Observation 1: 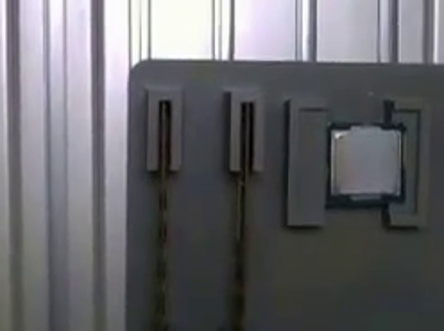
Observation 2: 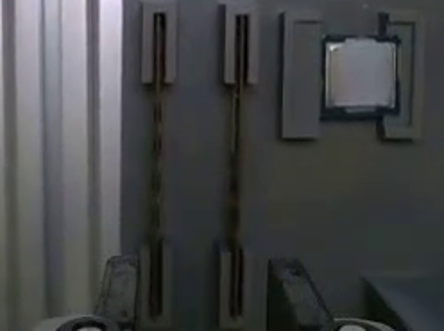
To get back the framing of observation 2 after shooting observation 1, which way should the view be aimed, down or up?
Down.
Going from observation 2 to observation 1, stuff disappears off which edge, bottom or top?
Bottom.
